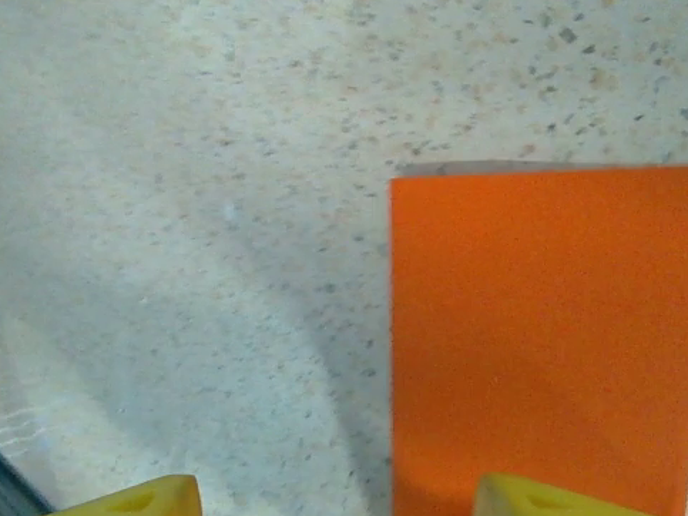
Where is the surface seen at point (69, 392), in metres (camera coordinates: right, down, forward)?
(-0.219, 0.107, 0.430)

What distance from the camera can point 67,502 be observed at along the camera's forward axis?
46.1 cm

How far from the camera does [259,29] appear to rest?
0.246 m

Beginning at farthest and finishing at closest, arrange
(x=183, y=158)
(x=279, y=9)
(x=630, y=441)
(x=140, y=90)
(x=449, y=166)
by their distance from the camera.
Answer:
(x=140, y=90), (x=183, y=158), (x=279, y=9), (x=449, y=166), (x=630, y=441)

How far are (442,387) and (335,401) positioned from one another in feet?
0.181

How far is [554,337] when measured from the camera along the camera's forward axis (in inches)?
6.79

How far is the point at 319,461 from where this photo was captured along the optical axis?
9.73 inches

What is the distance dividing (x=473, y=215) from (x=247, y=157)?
11.8cm

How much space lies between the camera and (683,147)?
0.147m

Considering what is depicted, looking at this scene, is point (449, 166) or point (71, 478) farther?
point (71, 478)

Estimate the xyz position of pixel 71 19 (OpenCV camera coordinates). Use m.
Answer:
(-0.175, -0.153, 0.360)

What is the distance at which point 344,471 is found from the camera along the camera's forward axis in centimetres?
23.7

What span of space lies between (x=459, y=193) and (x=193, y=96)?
0.522 ft

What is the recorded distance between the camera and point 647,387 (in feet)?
0.513

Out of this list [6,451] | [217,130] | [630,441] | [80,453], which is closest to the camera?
[630,441]

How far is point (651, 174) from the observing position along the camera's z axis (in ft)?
0.499

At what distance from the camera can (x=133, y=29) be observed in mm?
314

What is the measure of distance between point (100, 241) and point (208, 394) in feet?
0.456

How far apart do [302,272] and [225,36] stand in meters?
0.116

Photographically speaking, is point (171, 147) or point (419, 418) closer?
point (419, 418)

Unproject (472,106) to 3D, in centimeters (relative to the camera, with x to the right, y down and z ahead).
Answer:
(4.1, -4.9, 18.5)

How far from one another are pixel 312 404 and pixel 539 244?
12.5cm

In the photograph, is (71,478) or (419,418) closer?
(419,418)
